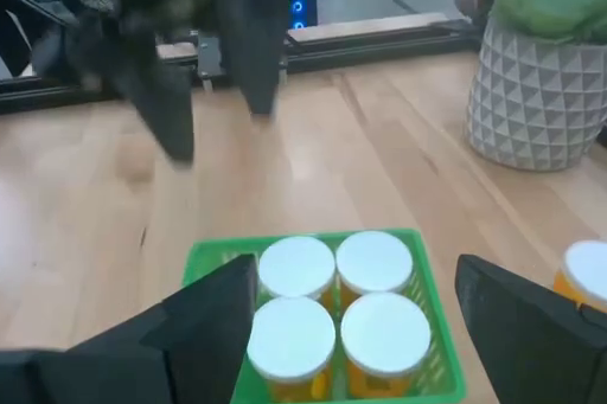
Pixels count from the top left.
Distance to the camera of the green leafy plant seen at x=564, y=21, compared with the basket seen at x=438, y=390: farther.
the way the basket seen at x=438, y=390 has to move sideways to be horizontally centred in the shot: left.
The horizontal direction the white cap seen at x=385, y=324 must move in the image to reach the green leafy plant seen at x=564, y=21 is right.
the depth move for the green leafy plant seen at x=564, y=21 to reach the white cap seen at x=385, y=324, relative to the camera, is closer
